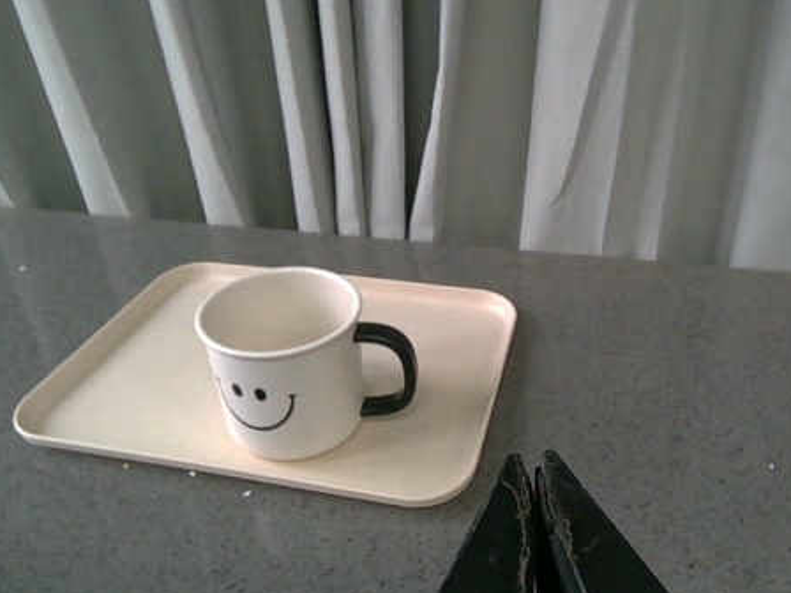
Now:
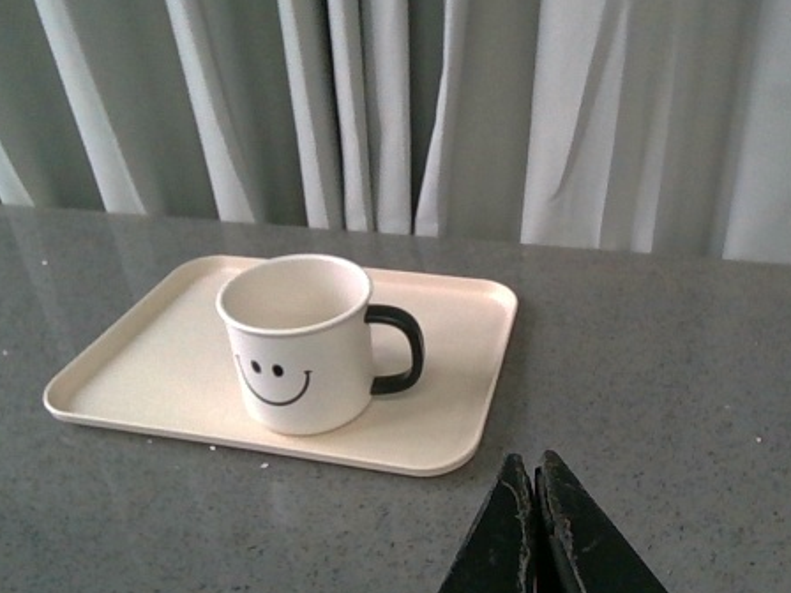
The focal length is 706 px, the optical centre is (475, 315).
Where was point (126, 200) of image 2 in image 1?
[109, 202]
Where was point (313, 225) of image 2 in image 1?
[303, 228]
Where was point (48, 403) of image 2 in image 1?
[18, 424]
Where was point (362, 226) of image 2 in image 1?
[355, 230]
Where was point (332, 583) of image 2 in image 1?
out of view
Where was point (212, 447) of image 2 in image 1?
[192, 473]
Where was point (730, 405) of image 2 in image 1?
[740, 427]
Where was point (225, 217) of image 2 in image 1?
[212, 221]
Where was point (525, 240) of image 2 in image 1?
[524, 247]
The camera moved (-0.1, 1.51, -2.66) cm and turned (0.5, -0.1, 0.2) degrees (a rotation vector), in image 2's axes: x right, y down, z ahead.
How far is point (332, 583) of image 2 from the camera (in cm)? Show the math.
Match in image 1: out of view, so can't triangulate
Estimated depth ≈ 35.9 cm
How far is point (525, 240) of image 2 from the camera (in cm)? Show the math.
Match in image 1: (524, 247)
Lens distortion: small
Corrected for the turn = (524, 247) rotated by (-0.5, 0.1, -0.2) degrees = (525, 253)
Parallax in y = 253 - 240 = 13 px
Pixels from centre = 253 - 315 = -62 px
Depth = (focal length · move down - pixels from centre · move ahead) / parallax = (706 · 1.51 - (-62) · (-2.66)) / 13 = (1066.06 - 164.92) / 13 = 901.14 / 13 = 69.3 cm
